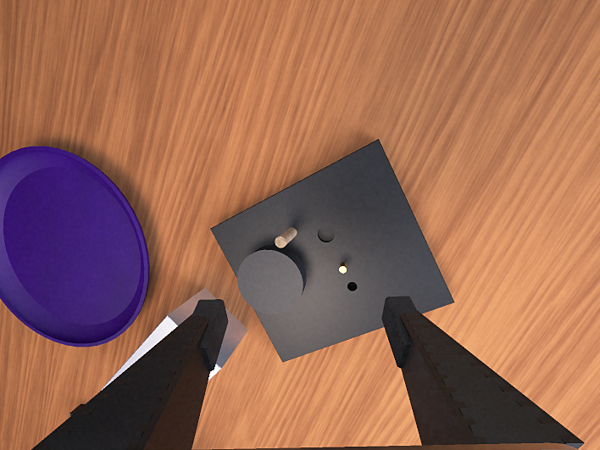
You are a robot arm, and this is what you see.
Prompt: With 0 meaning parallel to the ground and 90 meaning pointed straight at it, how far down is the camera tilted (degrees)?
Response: 75

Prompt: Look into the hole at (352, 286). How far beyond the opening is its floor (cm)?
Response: 1

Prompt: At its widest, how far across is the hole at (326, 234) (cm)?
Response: 1

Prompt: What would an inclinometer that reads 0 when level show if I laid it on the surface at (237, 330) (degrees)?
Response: 90

